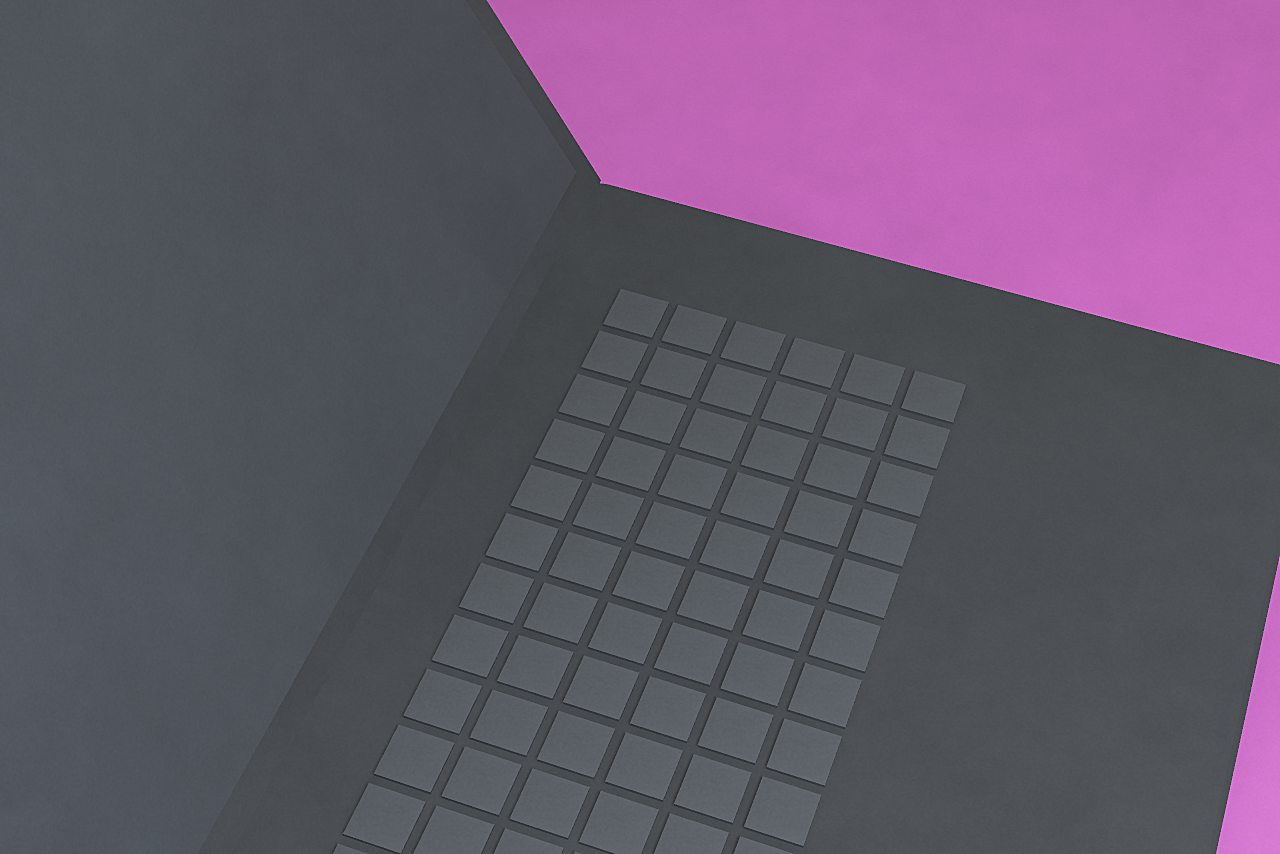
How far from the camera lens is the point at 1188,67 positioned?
30.94 inches

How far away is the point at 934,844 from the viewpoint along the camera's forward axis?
567mm

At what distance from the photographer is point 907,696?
0.596 meters

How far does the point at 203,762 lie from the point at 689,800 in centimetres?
12.4

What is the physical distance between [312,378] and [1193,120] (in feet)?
1.113

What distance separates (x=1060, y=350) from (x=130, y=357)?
28.7cm

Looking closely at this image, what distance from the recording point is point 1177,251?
726 mm

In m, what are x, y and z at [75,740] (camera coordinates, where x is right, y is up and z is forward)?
(-0.133, -0.074, 0.523)

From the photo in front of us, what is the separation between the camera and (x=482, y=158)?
2.210 feet

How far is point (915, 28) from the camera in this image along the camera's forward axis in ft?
2.611

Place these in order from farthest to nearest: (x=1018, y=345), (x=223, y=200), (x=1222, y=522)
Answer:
(x=1018, y=345) → (x=1222, y=522) → (x=223, y=200)

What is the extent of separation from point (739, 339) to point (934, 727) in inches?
5.76

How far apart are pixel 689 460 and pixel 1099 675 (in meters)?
0.132

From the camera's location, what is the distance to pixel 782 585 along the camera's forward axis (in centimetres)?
61.8

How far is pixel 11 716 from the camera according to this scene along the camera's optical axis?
508 millimetres

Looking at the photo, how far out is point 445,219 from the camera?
0.656 meters

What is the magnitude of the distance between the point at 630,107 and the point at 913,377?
16.0cm

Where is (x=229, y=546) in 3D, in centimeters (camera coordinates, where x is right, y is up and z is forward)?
(-10.6, -3.1, 57.0)

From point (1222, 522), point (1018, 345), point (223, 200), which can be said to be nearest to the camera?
point (223, 200)

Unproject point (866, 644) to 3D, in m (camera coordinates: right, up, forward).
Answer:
(0.062, -0.059, 0.605)

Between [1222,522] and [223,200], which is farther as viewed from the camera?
[1222,522]
